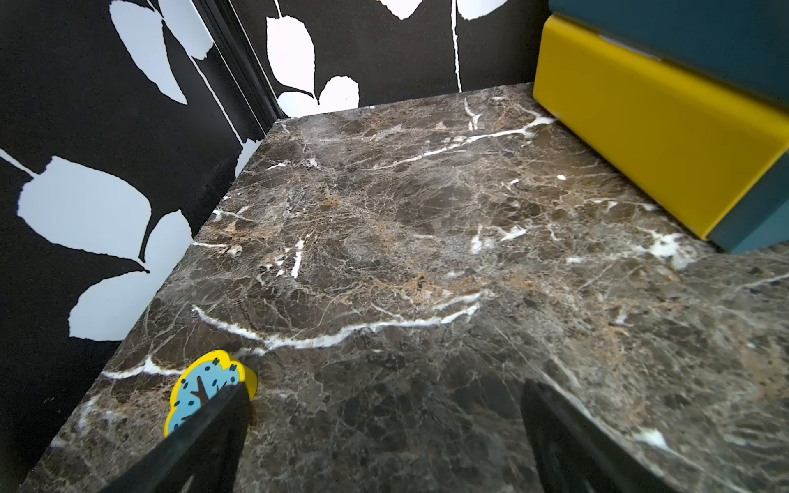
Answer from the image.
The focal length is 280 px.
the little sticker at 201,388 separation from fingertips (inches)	5
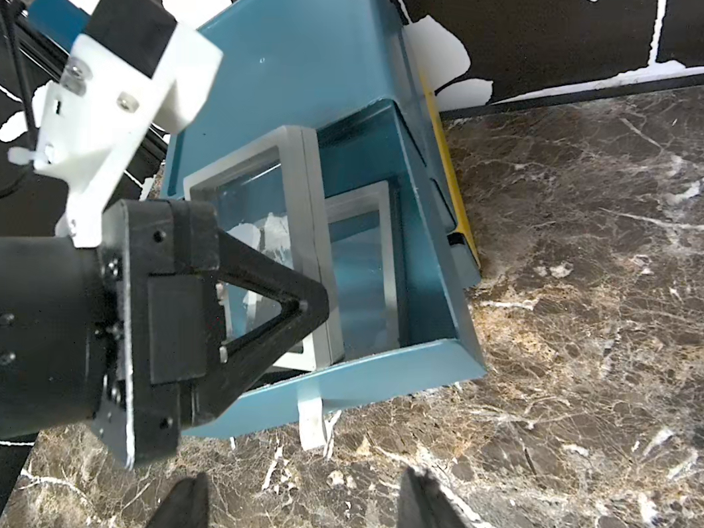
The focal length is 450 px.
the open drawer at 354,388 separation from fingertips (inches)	6
